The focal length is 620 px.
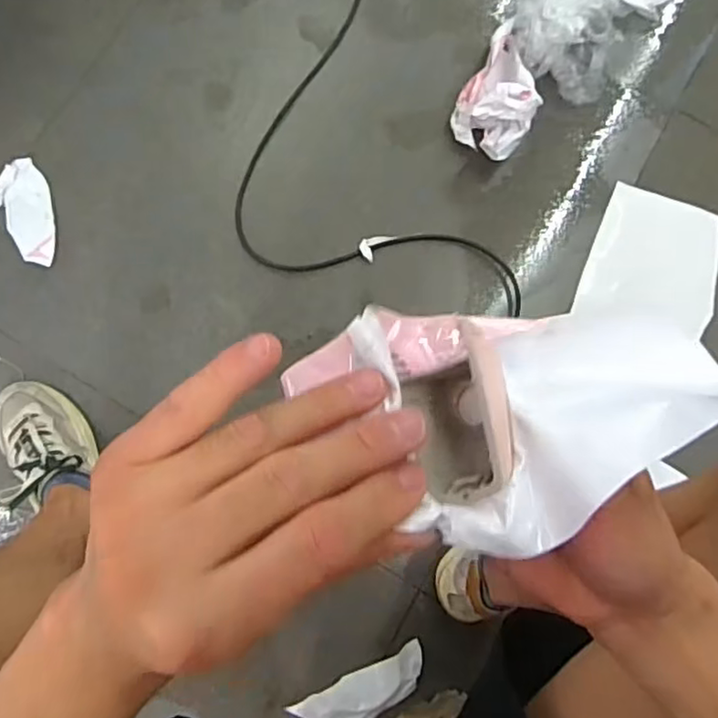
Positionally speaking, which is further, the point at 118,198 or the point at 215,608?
the point at 118,198

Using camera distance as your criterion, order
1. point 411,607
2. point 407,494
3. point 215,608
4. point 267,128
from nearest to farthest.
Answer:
point 215,608 → point 407,494 → point 411,607 → point 267,128

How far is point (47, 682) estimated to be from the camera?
23.4cm

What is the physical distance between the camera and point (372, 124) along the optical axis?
0.90 metres

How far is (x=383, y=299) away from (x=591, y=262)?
1.024 feet

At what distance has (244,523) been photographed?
181 mm

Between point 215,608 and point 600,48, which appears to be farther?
point 600,48

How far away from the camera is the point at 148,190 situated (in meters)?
0.87

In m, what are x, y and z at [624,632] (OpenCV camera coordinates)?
(0.116, 0.120, 0.283)

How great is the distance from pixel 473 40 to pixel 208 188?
1.495 feet

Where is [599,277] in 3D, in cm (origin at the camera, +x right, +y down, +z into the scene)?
(34.9, -11.9, 91.6)

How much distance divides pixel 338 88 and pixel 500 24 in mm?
248

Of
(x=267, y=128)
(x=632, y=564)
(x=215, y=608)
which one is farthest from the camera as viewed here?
(x=267, y=128)

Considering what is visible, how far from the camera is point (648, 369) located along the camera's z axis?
0.87 metres

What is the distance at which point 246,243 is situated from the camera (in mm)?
864

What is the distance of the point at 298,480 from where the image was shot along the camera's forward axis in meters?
0.19

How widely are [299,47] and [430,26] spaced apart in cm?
19.9

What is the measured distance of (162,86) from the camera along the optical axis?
90.0 centimetres

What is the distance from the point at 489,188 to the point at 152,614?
82.2cm

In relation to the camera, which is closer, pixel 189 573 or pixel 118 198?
pixel 189 573

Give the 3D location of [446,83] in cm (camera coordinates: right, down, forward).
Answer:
(12.7, -40.3, 89.8)

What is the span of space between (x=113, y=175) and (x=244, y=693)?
2.365 ft

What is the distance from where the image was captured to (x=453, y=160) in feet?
2.92
